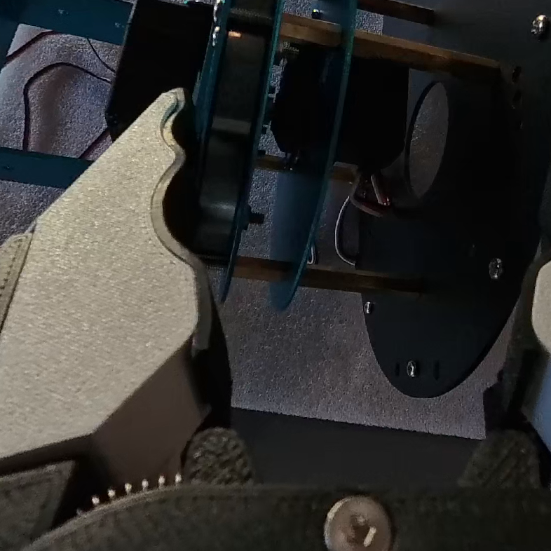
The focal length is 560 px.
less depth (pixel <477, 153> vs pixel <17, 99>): pixel <477, 153>
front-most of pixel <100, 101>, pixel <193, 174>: pixel <193, 174>
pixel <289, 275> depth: 0.146 meters
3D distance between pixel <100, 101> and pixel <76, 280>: 0.232 meters
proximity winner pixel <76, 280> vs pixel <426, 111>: pixel <76, 280>
